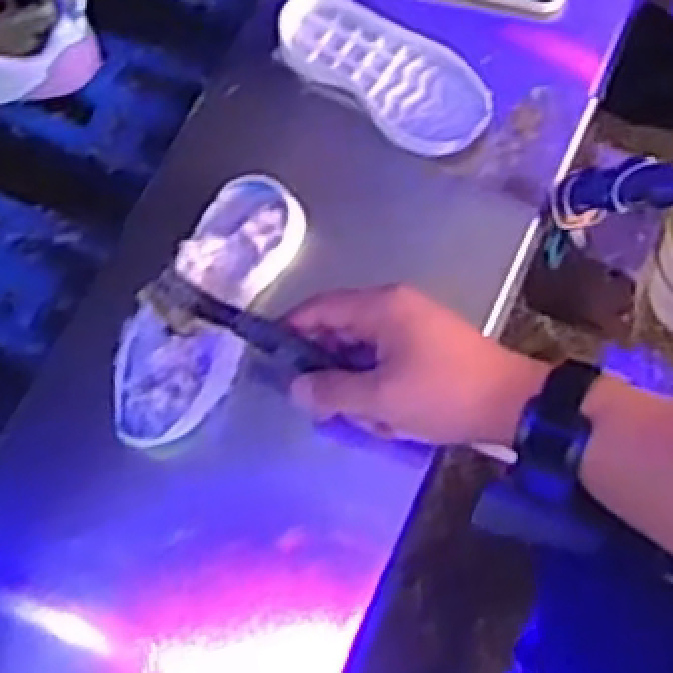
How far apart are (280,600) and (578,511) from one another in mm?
182

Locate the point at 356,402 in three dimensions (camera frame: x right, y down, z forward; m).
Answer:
(0.012, 0.034, 0.615)

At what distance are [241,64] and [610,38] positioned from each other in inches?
10.04

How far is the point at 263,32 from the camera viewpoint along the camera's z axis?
760mm

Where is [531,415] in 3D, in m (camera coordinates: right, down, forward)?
(0.102, 0.041, 0.584)

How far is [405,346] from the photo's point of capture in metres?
0.612

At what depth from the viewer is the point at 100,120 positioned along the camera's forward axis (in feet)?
2.729

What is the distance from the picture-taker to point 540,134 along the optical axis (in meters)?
0.711

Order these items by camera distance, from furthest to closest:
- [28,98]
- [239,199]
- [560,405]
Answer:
[28,98] > [239,199] > [560,405]

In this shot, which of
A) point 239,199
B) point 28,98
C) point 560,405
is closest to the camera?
point 560,405

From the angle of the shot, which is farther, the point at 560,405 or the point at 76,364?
the point at 76,364

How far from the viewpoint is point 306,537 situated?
67.1cm

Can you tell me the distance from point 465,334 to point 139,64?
375mm

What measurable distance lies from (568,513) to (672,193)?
177 mm

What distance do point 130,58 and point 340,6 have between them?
18.0 cm

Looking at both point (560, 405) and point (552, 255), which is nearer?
point (560, 405)

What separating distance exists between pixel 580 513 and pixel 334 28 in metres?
0.371

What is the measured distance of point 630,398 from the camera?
563 millimetres

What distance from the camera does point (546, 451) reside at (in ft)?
1.929

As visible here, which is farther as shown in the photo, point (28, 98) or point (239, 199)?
point (28, 98)

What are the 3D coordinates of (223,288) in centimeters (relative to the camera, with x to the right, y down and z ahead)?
(-6.7, -3.0, 69.1)

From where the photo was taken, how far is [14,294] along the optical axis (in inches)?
31.49

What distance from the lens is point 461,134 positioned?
71.4cm
